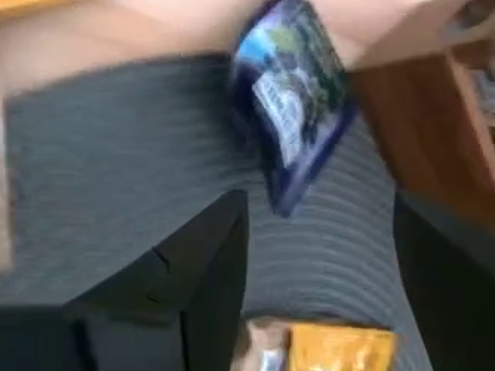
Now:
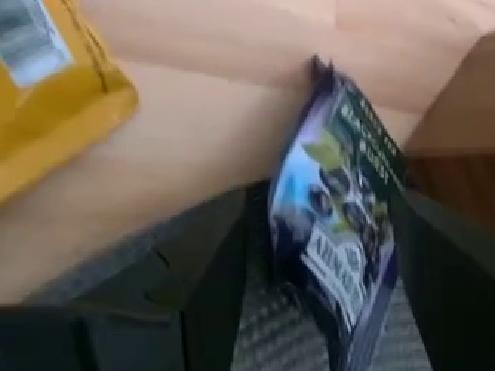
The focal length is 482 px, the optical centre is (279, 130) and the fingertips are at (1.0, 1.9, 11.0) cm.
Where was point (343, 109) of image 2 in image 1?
[299, 17]
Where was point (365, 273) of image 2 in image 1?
[302, 129]
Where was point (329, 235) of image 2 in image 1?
[275, 83]
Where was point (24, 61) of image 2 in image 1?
out of view
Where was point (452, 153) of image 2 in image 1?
[383, 64]
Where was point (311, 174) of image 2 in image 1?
[268, 48]
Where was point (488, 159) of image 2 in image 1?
[407, 65]
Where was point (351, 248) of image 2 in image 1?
[292, 101]
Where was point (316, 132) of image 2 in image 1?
[275, 24]
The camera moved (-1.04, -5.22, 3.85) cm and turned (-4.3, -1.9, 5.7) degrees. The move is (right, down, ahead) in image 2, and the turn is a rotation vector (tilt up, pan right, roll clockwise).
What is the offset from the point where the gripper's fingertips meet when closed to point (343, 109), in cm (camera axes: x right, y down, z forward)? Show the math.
Match in image 1: (299, 17)
Lens distortion: small
With the camera's turn undone = (299, 17) rotated by (4.3, 1.9, -5.7) degrees = (302, -24)
Shift in y = -24 − 109 = -133 px
Pixels from centre = -24 − 130 = -154 px
Depth = (focal length × move down − pixels from centre × move ahead) / shift = (482 × (-5.22) − (-154) × 3.85) / (-133) = (-2516.04 − (-592.9)) / (-133) = -1923.14 / (-133) = 14.5 cm
Right of the camera = (x − centre x) × depth / focal length = (343 − 279) × 14.5 / 482 = 1.9 cm
Down from the camera = (y − centre y) × depth / focal length = (109 − 130) × 14.5 / 482 = -0.6 cm
Offset = (right, down, depth) − fingertips = (1.9, -0.6, 14.5) − (1.0, 1.9, 11.0) = (0.9, -2.5, 3.5) cm
Is that point where the fingertips would close? no
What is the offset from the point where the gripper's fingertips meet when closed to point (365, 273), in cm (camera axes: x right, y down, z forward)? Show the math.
Match in image 1: (302, 129)
Lens distortion: small
With the camera's turn undone = (302, 129) rotated by (4.3, 1.9, -5.7) degrees = (316, 90)
Shift in y = 90 − 273 = -183 px
Pixels from centre = 90 − 130 = -40 px
Depth = (focal length × move down − pixels from centre × move ahead) / shift = (482 × (-5.22) − (-40) × 3.85) / (-183) = (-2516.04 − (-154)) / (-183) = -2362.04 / (-183) = 12.9 cm
Right of the camera = (x − centre x) × depth / focal length = (365 − 279) × 12.9 / 482 = 2.3 cm
Down from the camera = (y − centre y) × depth / focal length = (273 − 130) × 12.9 / 482 = 3.8 cm
Offset = (right, down, depth) − fingertips = (2.3, 3.8, 12.9) − (1.0, 1.9, 11.0) = (1.3, 1.9, 1.9) cm
Is that point where the fingertips would close? no
